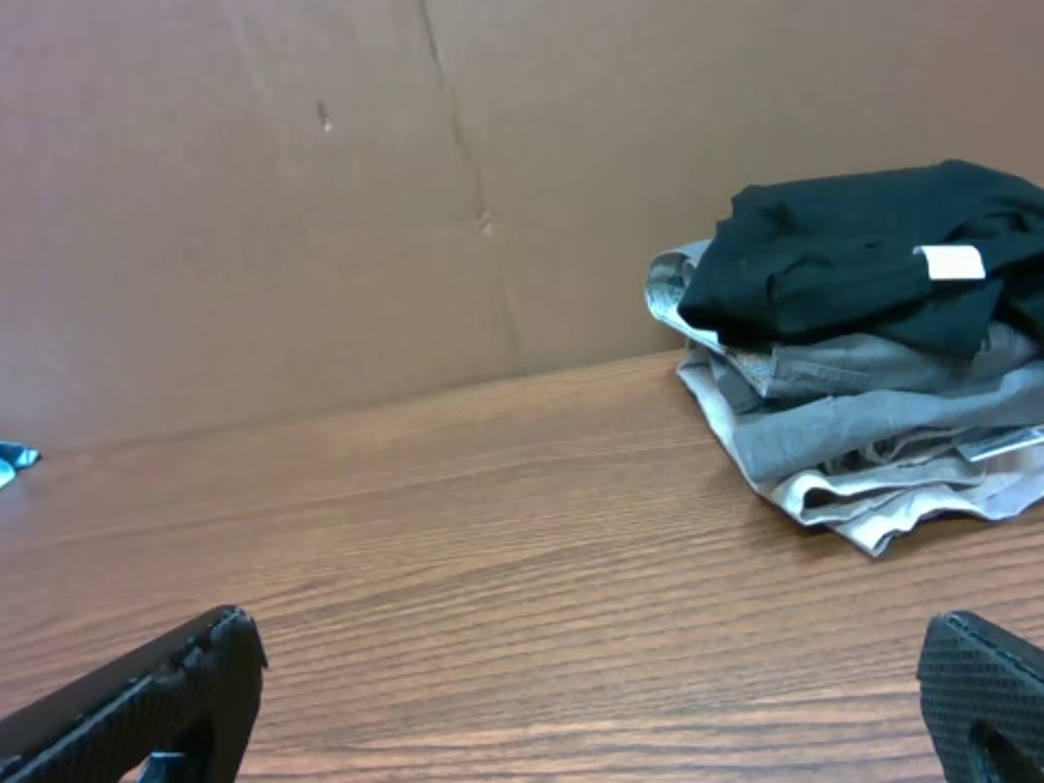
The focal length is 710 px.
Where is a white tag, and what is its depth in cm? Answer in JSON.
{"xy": [955, 259], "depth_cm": 35.3}
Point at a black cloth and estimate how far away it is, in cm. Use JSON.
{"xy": [810, 275], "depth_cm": 37.1}
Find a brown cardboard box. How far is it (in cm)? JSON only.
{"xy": [270, 207], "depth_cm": 58.6}
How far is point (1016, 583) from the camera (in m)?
0.321
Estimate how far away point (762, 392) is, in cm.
38.5
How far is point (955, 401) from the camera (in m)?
0.352
